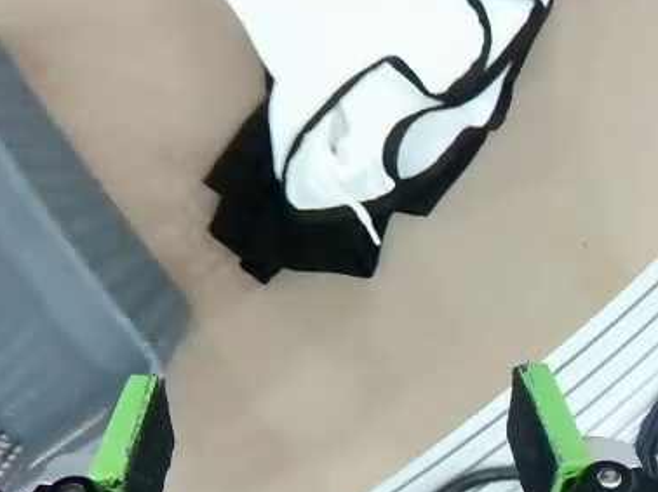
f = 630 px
- Checking: how far is pixel <133, 282> from my camera right now?
- 377 mm
- depth from camera for pixel <392, 282>
- 446 mm
- How much distance lies between pixel <392, 282> and pixel <650, 430>, point to point?
- 399 mm
- Work out how far pixel <44, 423> is from the camera's viewpoint.
- 456 mm
- Which one is deeper in the image, pixel <127, 339> or pixel <474, 14>?
- Pixel <127, 339>
- Pixel <650, 430>: more than 300 mm from the lens or not? (Y/N)
- Y
